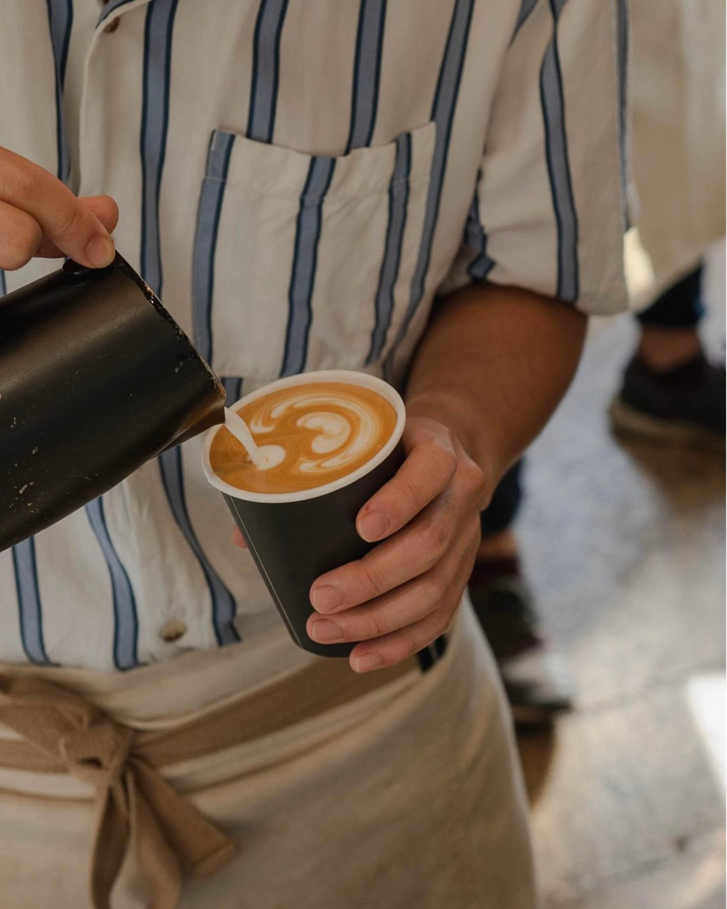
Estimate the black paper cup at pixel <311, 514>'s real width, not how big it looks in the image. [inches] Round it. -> I'd say 3 in.
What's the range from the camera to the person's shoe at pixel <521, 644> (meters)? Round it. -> Somewhere near 1.53 m.
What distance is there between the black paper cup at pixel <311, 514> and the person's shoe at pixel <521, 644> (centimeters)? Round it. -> I'd say 87 cm.
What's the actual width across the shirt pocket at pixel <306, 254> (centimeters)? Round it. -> It's about 13 cm across.
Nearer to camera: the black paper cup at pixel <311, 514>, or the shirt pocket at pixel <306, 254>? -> The closer one is the black paper cup.
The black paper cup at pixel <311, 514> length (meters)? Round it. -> Around 0.12 m, longest side.
